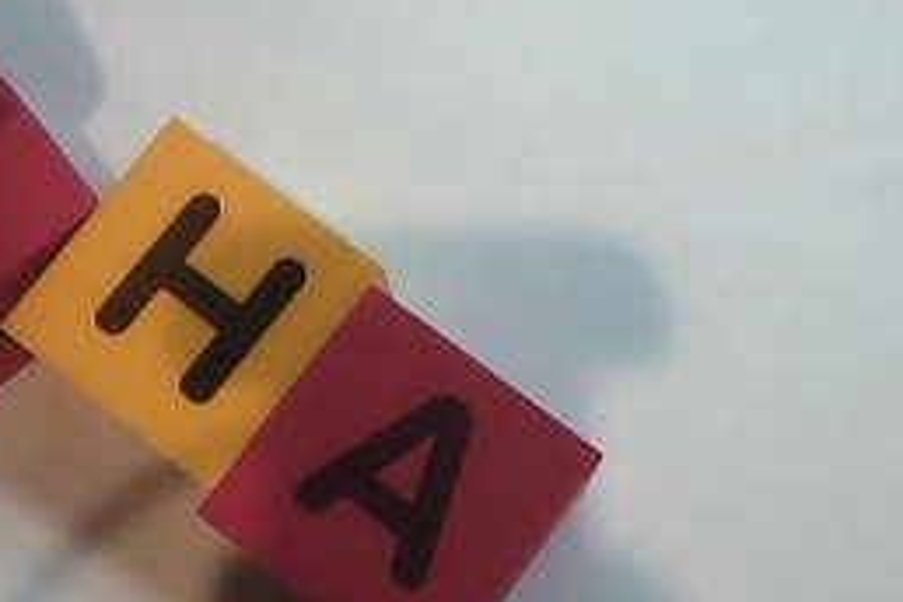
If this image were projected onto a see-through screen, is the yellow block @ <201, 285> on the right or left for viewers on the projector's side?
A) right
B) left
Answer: B)
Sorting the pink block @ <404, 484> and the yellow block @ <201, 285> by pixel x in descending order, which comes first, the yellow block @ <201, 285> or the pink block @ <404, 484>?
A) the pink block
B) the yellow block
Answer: A)
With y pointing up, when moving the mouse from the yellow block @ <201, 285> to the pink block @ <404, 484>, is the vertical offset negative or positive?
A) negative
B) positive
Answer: A)
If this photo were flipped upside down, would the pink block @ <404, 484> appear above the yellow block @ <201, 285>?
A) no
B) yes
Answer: B)
